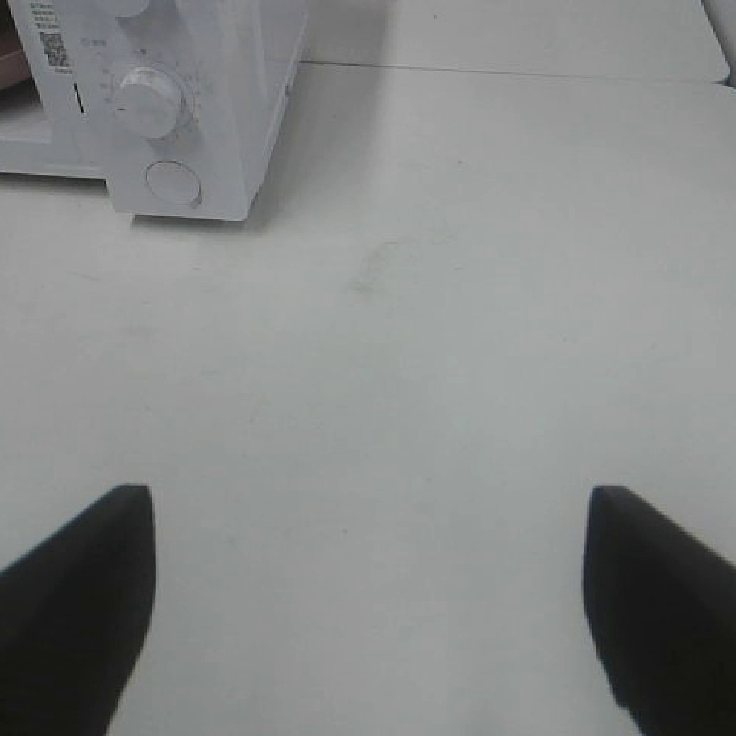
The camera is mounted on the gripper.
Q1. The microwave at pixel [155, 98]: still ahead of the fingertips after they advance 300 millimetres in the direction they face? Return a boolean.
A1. true

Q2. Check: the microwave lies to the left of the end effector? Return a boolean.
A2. true

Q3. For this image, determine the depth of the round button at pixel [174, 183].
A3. 504 millimetres

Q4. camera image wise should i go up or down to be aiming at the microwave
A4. up

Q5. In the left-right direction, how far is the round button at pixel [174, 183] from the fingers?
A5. left: 123 millimetres

